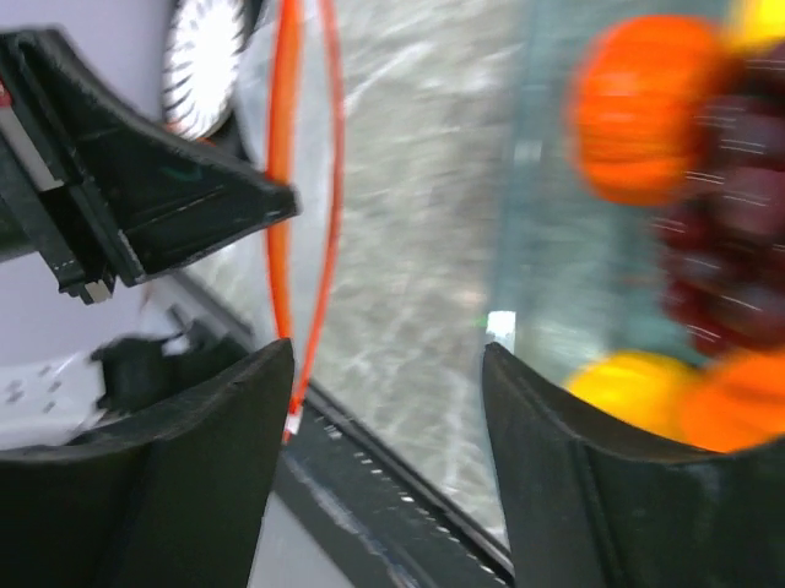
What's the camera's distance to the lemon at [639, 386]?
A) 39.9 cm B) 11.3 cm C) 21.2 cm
C)
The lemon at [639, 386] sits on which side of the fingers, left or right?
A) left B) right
B)
